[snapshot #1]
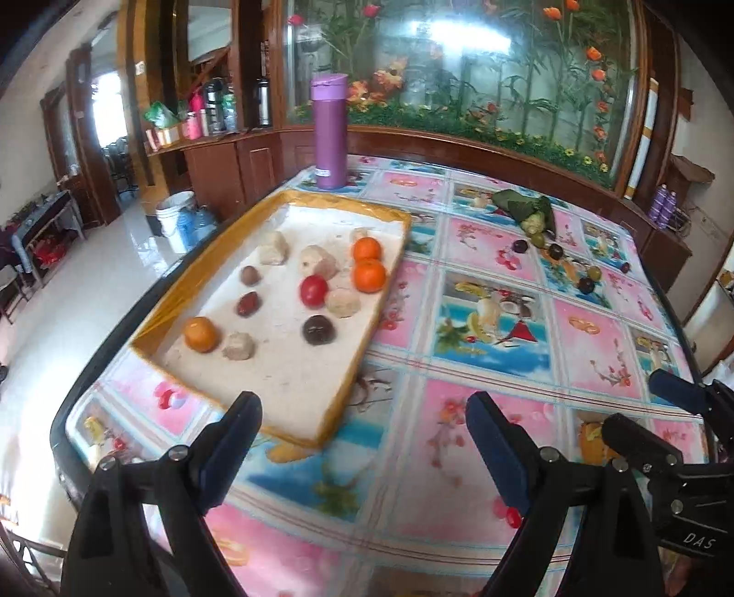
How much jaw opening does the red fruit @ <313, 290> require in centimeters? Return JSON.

{"result_cm": 2.7}

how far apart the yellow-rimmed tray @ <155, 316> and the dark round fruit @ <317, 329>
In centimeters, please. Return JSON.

{"result_cm": 15.3}

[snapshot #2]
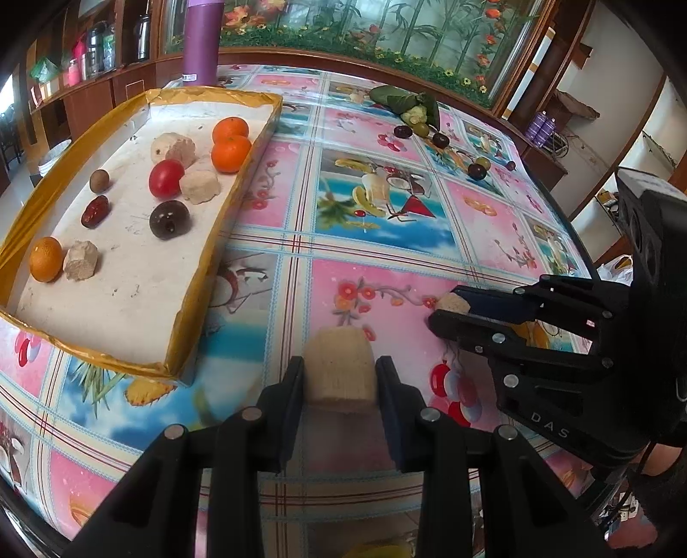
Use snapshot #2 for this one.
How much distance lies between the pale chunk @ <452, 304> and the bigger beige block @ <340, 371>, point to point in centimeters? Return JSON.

{"result_cm": 9.6}

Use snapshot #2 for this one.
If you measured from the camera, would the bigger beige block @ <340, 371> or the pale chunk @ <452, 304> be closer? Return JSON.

{"result": "bigger beige block"}

